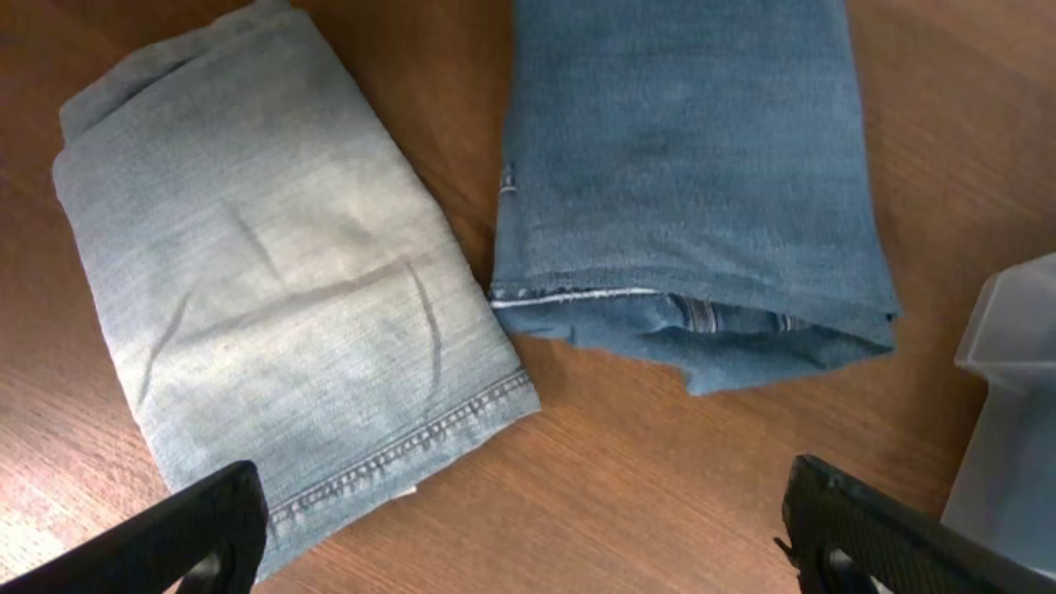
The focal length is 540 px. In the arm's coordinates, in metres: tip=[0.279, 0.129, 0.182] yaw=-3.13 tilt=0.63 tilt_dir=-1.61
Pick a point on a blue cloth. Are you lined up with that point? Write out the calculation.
Blue cloth: at (690, 256)
Going straight down, the gripper lands at: (513, 425)
Error right in the picture ≈ 0.077 m
Error up in the picture ≈ 0.078 m
Picture right, in the arm's axes = (cos(yaw), sin(yaw)) = (cos(-3.13), sin(-3.13)) = (-1.000, -0.012)
Picture up, in the arm's axes = (-sin(yaw), cos(yaw)) = (0.012, -1.000)
Move = error right × picture right + error up × picture up = 0.077 × (-1.000, -0.012) + 0.078 × (0.012, -1.000) = (-0.076, -0.079) m
New position = tip + move = (0.279, 0.129) + (-0.076, -0.079) = (0.203, 0.050) m
Length of the move = √((-0.076)² + (-0.079)²) = 0.110 m
Lined up (within 0.02 m)? 0.110 ≥ 0.02, so no
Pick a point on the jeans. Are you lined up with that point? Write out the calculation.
Jeans: at (317, 362)
Going straight down, the gripper lands at: (513, 425)
Error right in the picture ≈ -0.091 m
Error up in the picture ≈ 0.030 m
Picture right, in the arm's axes = (cos(yaw), sin(yaw)) = (cos(-3.13), sin(-3.13)) = (-1.000, -0.012)
Picture up, in the arm's axes = (-sin(yaw), cos(yaw)) = (0.012, -1.000)
Move = error right × picture right + error up × picture up = -0.091 × (-1.000, -0.012) + 0.030 × (0.012, -1.000) = (0.091, -0.029) m
New position = tip + move = (0.279, 0.129) + (0.091, -0.029) = (0.370, 0.100) m
Length of the move = √(0.091² + (-0.029)²) = 0.096 m
Lined up (within 0.02 m)? 0.096 ≥ 0.02, so no
